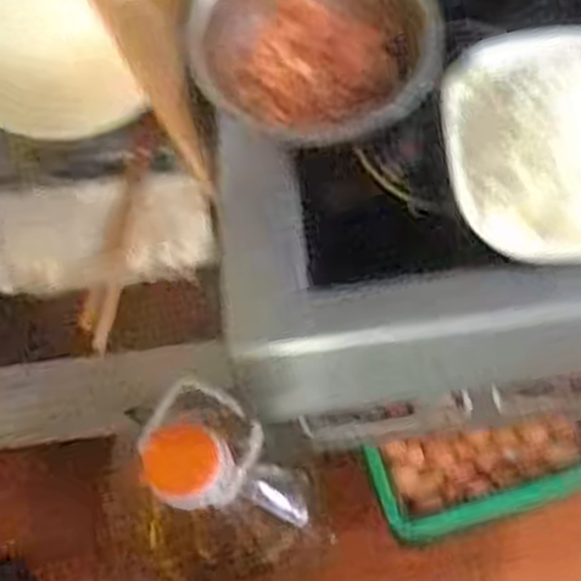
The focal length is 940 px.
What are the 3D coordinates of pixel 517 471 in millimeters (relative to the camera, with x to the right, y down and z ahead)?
(332, 266, 1351)

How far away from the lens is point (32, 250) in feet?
2.790

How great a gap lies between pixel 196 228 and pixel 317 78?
174 mm

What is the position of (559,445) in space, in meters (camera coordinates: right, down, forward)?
(0.389, 0.224, 1.325)

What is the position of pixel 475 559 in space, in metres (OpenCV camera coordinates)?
(0.310, 0.451, 1.551)

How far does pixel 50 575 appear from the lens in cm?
161.0

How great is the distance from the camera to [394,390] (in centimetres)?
82.4

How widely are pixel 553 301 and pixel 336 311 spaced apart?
0.184 metres

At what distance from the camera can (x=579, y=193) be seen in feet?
2.502

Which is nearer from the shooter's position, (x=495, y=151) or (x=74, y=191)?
(x=495, y=151)

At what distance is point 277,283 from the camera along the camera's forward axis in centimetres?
81.2

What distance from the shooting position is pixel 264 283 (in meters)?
0.814

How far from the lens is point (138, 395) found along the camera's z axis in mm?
1301

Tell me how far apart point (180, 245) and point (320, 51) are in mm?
214

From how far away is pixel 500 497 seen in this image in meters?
1.265

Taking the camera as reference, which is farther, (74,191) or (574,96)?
(74,191)

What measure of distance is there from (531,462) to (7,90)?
33.63 inches

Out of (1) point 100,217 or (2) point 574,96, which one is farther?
(1) point 100,217

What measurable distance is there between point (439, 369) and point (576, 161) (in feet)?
0.699

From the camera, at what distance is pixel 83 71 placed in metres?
0.969

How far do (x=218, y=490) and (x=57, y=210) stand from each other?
0.422 meters
